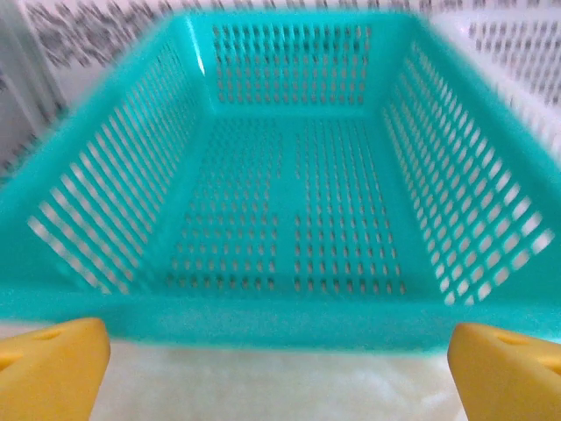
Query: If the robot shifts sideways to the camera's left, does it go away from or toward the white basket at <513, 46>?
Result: Away from
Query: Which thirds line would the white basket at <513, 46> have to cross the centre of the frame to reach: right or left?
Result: Left
